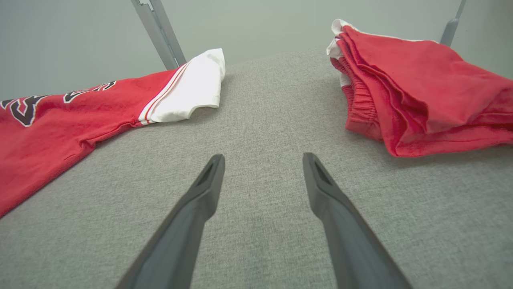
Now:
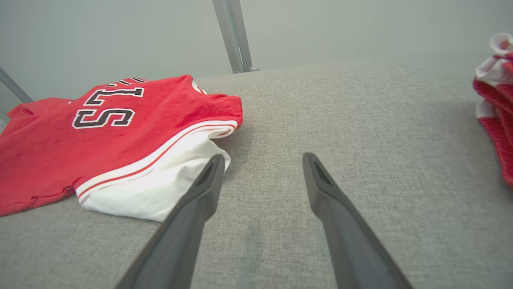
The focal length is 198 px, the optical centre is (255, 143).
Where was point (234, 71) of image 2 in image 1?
hidden
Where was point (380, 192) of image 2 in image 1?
[259, 152]
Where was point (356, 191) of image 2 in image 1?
[241, 155]
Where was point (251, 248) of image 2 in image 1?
[155, 214]
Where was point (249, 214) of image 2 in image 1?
[156, 189]
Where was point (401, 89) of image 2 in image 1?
[292, 74]
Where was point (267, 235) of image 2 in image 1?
[169, 201]
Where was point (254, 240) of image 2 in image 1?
[158, 208]
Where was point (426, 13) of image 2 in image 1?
[334, 10]
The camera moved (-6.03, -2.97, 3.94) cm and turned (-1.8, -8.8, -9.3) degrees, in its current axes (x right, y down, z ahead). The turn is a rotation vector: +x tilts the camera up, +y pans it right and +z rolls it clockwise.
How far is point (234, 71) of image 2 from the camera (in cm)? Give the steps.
Match in image 1: hidden, so can't triangulate
Estimated depth: about 69.4 cm
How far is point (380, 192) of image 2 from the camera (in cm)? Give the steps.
Match in image 1: (259, 152)
Lens distortion: small
Without the rotation = (259, 152) rotated by (1.8, 8.8, 9.3) degrees = (289, 149)
Disparity in x = 289 - 380 = -91 px
Pixels from centre = 289 - 255 = 34 px
Depth = (focal length * move right - pixels from centre * move ahead) / disparity = (198 * (-6.03) - 34 * 3.94) / (-91) = (-1193.94 - 133.96) / (-91) = -1327.9 / (-91) = 14.6 cm
